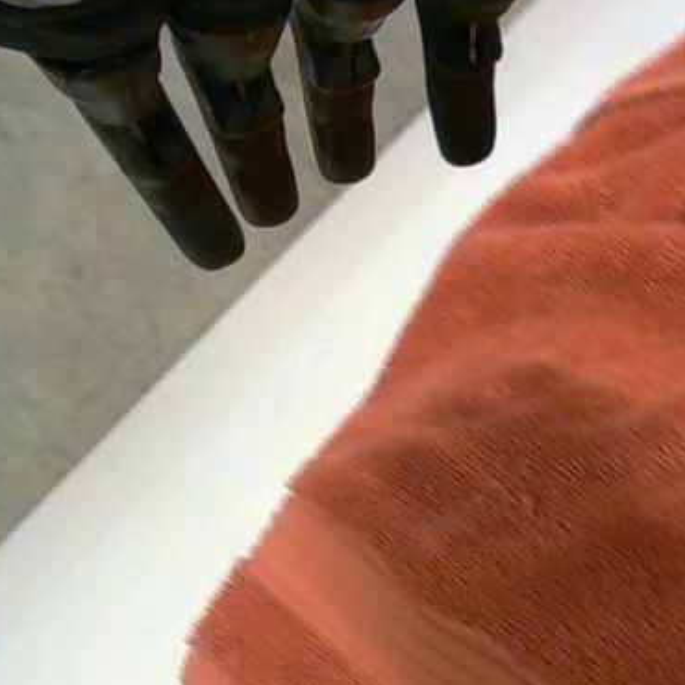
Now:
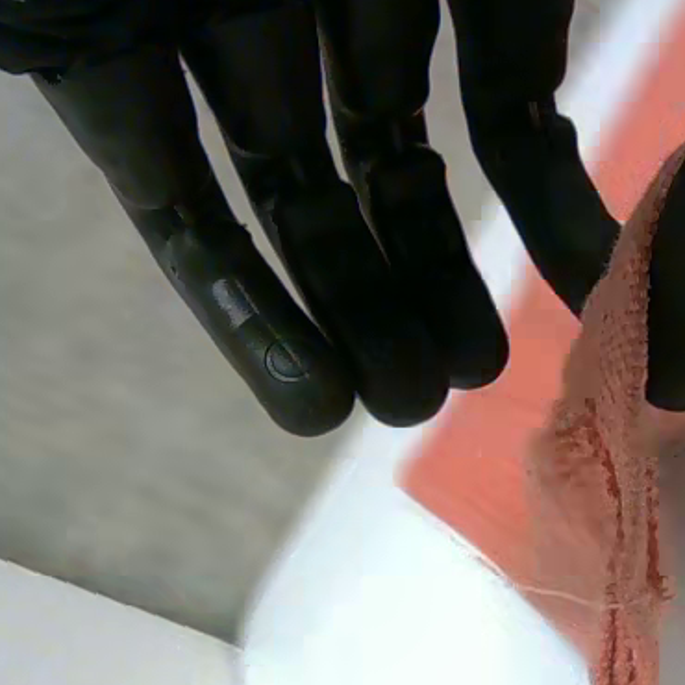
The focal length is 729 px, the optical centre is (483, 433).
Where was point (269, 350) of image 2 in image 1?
moved
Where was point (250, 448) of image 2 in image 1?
out of view
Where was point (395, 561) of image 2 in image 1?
[31, 652]
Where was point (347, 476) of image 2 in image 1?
[19, 545]
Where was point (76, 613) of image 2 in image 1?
out of view
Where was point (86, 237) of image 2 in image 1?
out of view
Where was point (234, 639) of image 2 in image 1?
out of view
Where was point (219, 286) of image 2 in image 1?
moved
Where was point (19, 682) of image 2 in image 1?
out of view
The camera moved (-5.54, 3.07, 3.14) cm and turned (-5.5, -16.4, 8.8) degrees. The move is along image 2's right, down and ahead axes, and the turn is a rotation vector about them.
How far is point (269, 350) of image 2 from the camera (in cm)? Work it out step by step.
Match in image 1: it moved, so can't triangulate
Depth ≈ 11.8 cm
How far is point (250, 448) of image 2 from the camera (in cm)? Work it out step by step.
Match in image 1: out of view, so can't triangulate
Depth ≈ 57.9 cm
